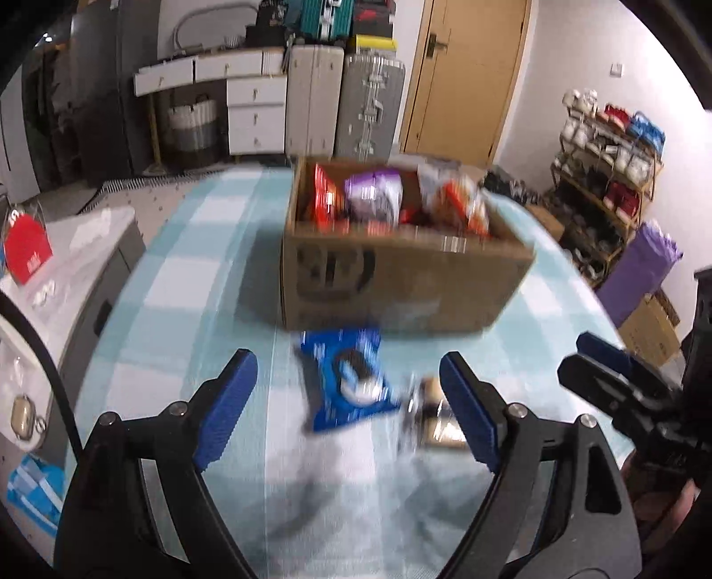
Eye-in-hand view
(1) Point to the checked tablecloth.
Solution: column 178, row 285
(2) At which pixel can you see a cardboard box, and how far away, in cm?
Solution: column 401, row 281, 23.1 cm
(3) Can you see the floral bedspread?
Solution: no
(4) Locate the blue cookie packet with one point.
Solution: column 349, row 385
